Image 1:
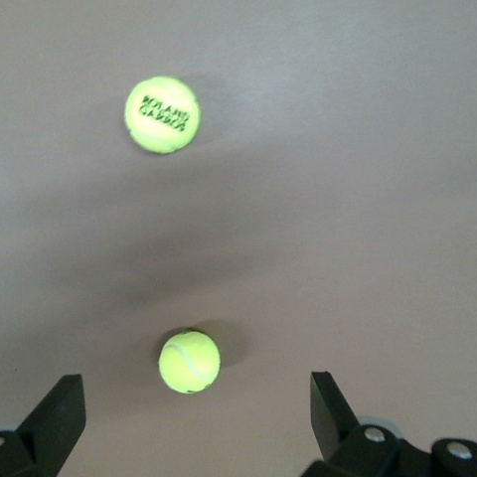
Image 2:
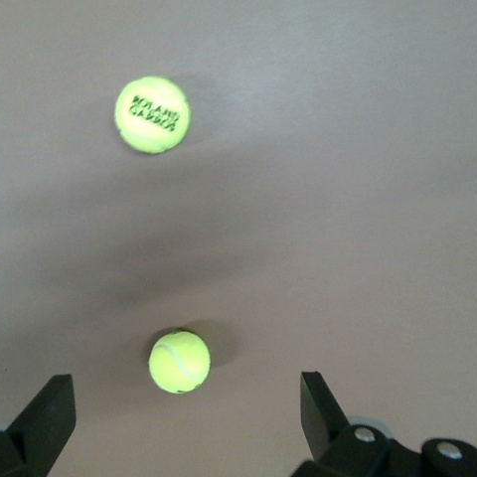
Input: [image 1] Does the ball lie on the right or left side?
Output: Left.
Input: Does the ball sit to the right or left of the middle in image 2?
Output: Left.
